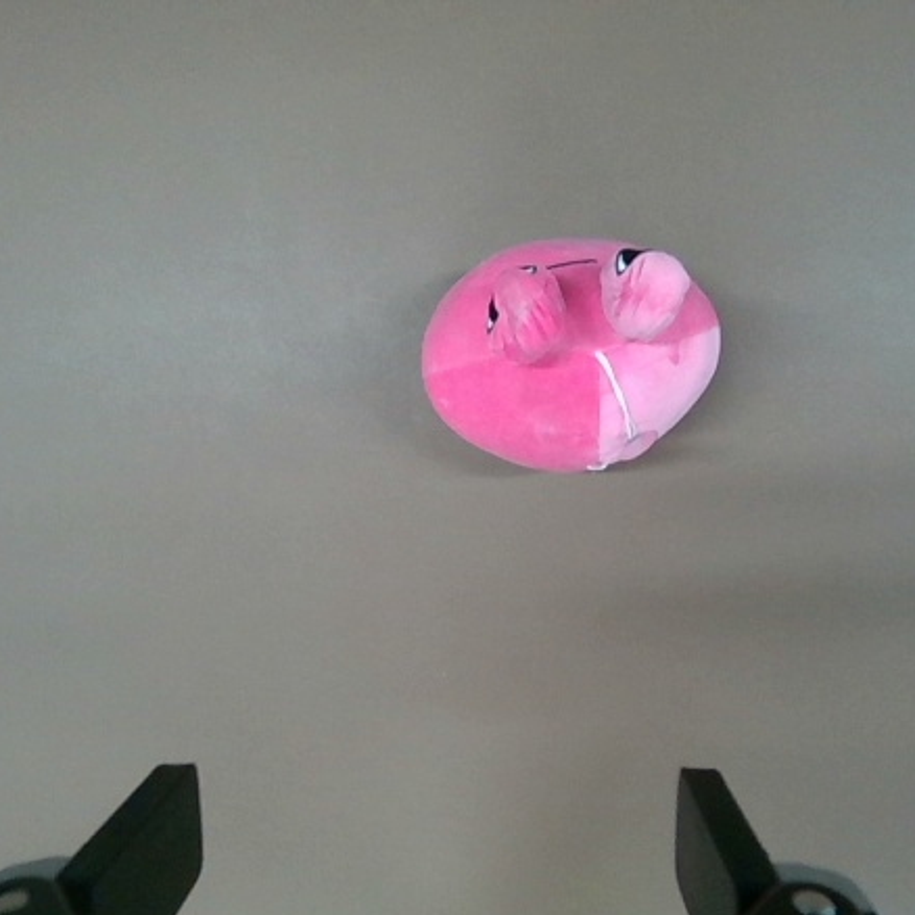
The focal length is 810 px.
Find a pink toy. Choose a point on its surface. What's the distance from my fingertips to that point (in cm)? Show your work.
Where the fingertips would meet: at (438, 816), depth ≈ 16.4 cm
Pink toy: at (569, 349), depth ≈ 45.9 cm
Forward = object depth - fingertip depth = 45.9 - 16.4 = 29.5 cm
Right of the fingertips ≈ 5.6 cm
Down from the fingertips ≈ -15.3 cm
Straight-line distance = sqrt(forward^2 + right^2 + down^2) = sqrt(29.5^2 + 5.6^2 + (-15.3)^2) = 33.7 cm
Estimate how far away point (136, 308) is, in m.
0.61
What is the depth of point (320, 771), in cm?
65.8
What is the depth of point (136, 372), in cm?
61.5
